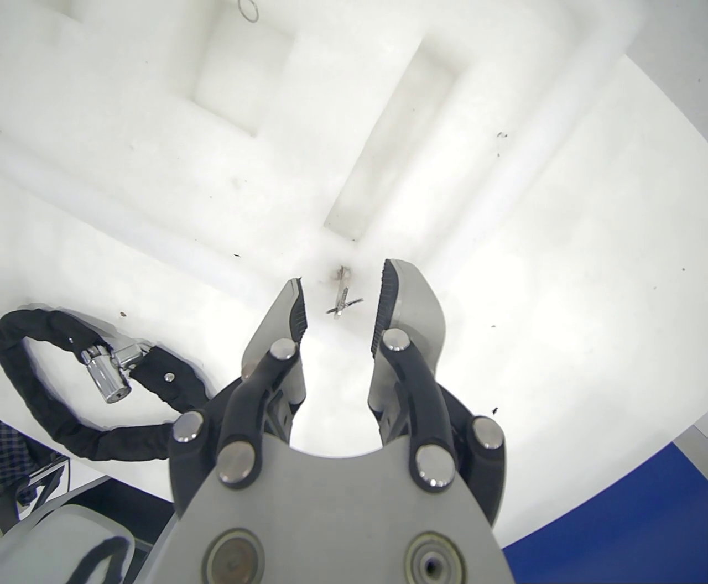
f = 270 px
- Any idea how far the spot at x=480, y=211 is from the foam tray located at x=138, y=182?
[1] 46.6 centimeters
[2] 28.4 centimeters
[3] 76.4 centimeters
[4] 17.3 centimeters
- [4] 17.3 centimeters
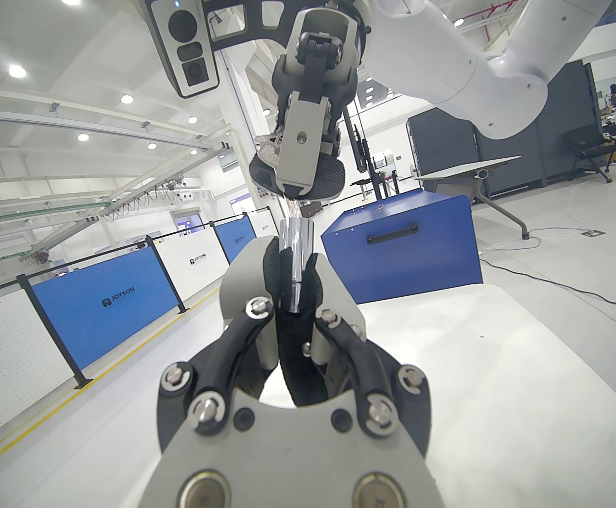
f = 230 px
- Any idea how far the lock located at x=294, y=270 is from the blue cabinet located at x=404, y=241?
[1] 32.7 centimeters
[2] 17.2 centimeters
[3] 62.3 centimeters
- [3] 62.3 centimeters
